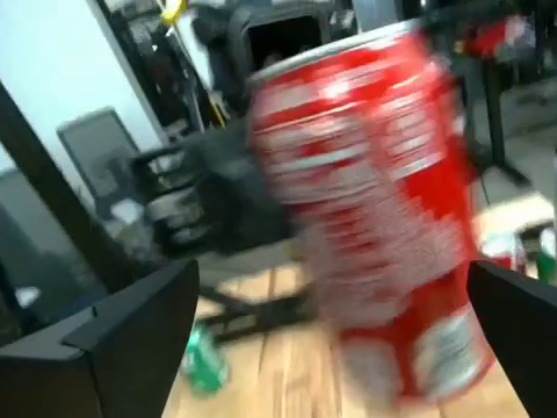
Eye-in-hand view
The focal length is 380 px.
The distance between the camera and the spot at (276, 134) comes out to 0.11 m.
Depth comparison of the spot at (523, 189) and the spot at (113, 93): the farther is the spot at (113, 93).
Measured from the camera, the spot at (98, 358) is 0.06 m away.
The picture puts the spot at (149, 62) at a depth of 3.35 m.
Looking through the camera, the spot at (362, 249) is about 0.11 m away.
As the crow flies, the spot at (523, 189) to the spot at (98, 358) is 2.51 m.
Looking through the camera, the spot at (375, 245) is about 0.11 m away.
